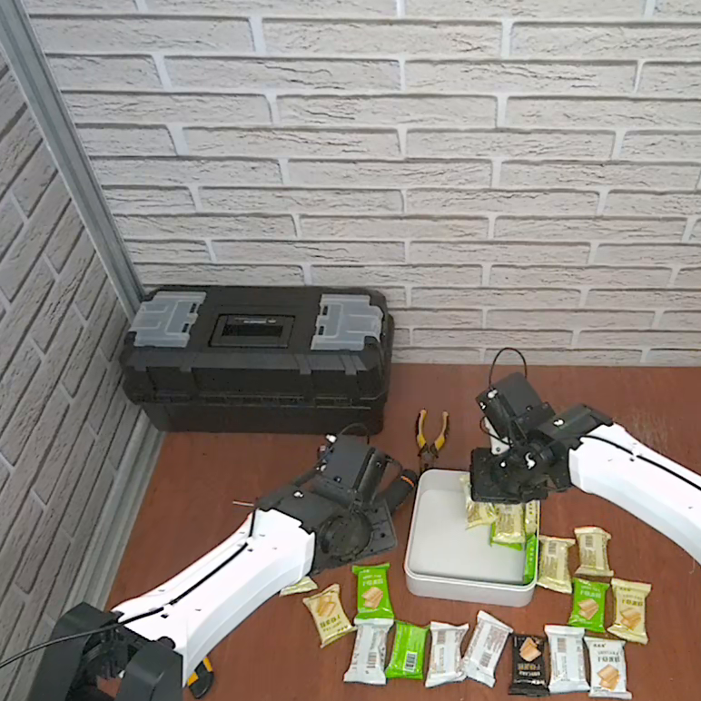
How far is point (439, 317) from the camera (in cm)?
118.2
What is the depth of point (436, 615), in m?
0.93
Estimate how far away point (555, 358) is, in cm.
125.9
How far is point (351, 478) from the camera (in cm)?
68.6
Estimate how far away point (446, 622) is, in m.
0.91
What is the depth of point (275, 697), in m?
0.85
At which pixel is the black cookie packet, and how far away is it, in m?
(529, 655), 0.875 m
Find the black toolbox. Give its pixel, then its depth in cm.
(287, 360), 100.7 cm
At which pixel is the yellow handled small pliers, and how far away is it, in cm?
(427, 458), 109.2 cm
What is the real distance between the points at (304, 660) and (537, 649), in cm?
31.4
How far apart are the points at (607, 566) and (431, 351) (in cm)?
52.3
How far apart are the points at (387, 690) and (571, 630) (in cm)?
26.3
